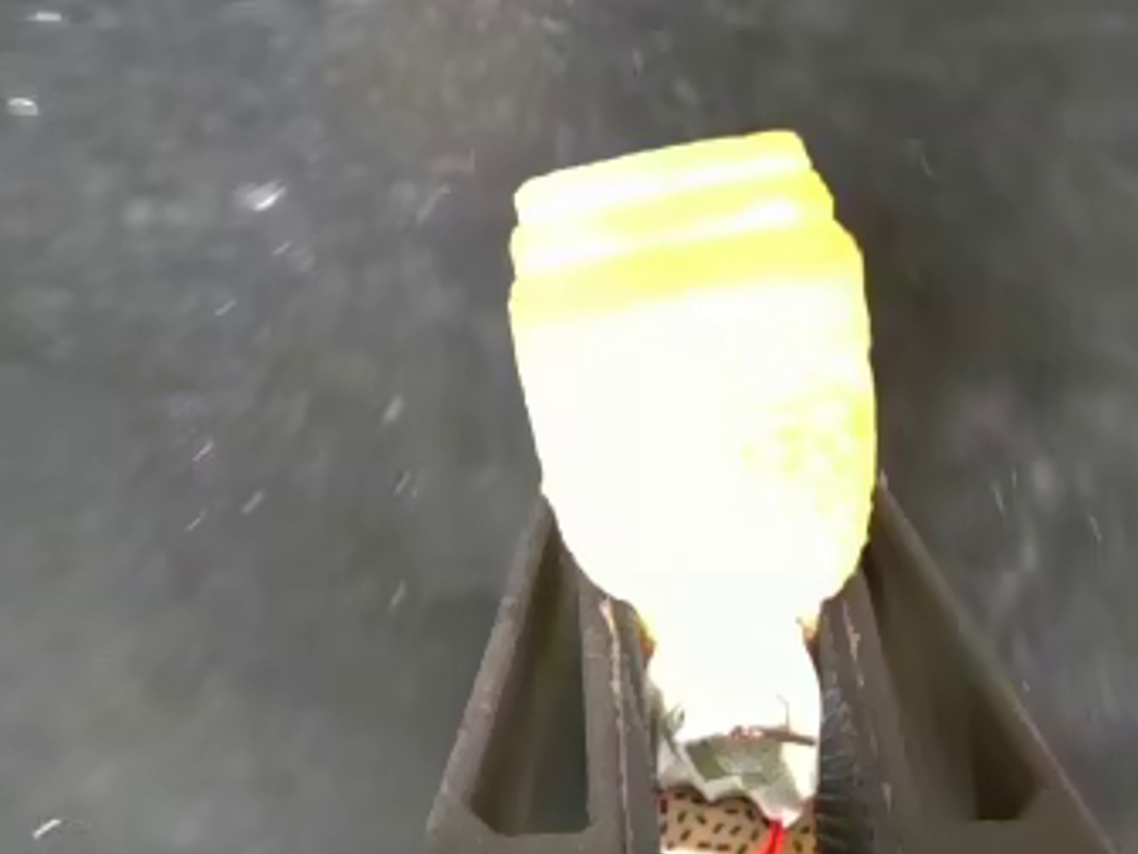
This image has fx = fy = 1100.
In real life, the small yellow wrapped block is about 1.9 in long.
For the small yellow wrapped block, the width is 1.0 in.
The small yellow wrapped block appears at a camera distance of 3.2 in.
